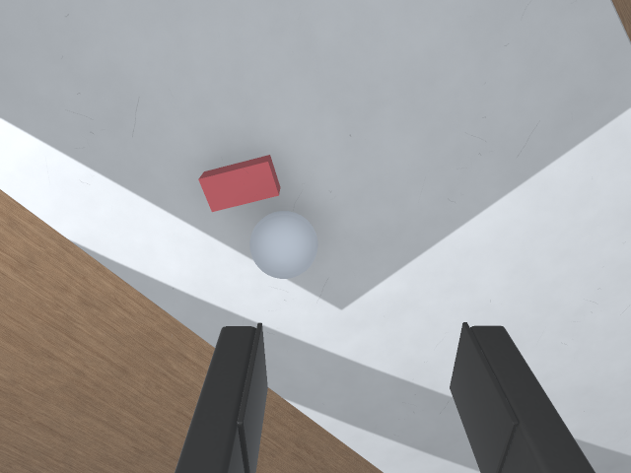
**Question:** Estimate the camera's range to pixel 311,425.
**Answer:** The scene depth at pixel 311,425 is 1.669 meters.

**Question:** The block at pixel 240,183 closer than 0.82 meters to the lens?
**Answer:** Yes.

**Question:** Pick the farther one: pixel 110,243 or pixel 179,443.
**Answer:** Comparing how far pixel 110,243 and pixel 179,443 are from the camera, the farther is pixel 179,443.

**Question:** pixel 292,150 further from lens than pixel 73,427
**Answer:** No.

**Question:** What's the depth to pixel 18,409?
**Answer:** Measured from the camera, pixel 18,409 is 1.598 meters away.

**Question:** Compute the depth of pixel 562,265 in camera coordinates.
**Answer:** The image puts pixel 562,265 at a depth of 0.447 meters.

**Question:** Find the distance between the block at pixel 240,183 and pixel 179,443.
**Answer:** The Euclidean distance from the block at pixel 240,183 to pixel 179,443 measures 1.716 meters.

